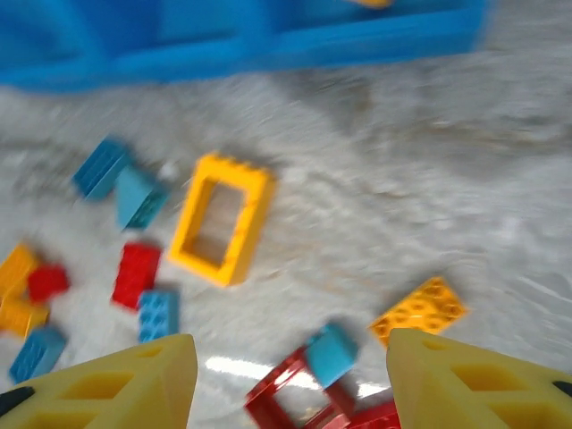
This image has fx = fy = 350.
### Moving the center of a region of interest from the light blue brick at 45,344 over to the orange-yellow brick at 432,307, is the horizontal move to the left or right?
[A] left
[B] right
B

### If the next step is grabbing the light blue brick at 45,344, which way, right or left in the camera image, should the gripper head?
[A] right
[B] left
B

### To slip past the orange-yellow brick at 432,307 without contact, should the gripper travel along the right or left part of the frame?
[A] right
[B] left
B

